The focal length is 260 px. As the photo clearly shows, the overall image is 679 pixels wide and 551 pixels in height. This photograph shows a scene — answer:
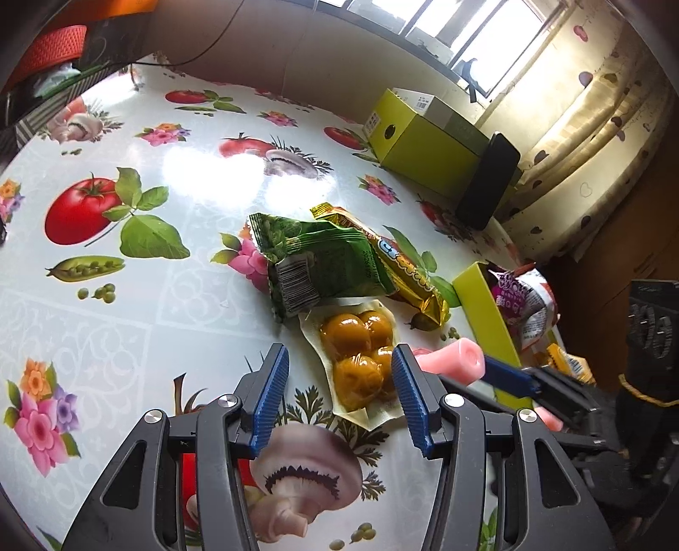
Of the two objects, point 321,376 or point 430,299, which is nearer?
point 321,376

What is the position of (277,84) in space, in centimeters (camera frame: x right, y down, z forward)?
(-12.7, -42.6, 42.6)

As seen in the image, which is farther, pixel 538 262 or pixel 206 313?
pixel 538 262

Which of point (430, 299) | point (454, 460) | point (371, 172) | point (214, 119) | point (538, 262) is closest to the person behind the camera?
point (454, 460)

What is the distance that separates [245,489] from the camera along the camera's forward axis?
0.269 ft

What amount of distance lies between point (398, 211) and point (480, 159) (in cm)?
20.1

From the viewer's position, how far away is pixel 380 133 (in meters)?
0.36

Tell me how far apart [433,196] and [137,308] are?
15.62 inches

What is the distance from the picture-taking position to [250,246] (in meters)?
0.16

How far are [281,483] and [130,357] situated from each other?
0.296 feet

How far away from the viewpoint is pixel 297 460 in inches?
3.95

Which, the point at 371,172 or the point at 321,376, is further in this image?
the point at 371,172

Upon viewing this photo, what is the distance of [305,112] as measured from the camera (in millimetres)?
356

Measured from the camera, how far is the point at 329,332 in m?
0.13

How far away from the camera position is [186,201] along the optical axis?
153 mm

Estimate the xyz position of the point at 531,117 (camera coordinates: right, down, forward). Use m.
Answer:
(0.450, -0.387, 0.380)

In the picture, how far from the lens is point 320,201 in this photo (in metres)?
0.22

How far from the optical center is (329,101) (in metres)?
0.47

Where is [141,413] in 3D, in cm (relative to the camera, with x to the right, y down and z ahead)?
(-8.5, 5.6, 7.9)

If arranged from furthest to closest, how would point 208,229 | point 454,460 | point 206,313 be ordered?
point 208,229 → point 206,313 → point 454,460

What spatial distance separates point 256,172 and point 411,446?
0.24 m

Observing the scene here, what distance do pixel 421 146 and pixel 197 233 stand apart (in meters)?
0.32

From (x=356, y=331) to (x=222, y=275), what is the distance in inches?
3.17
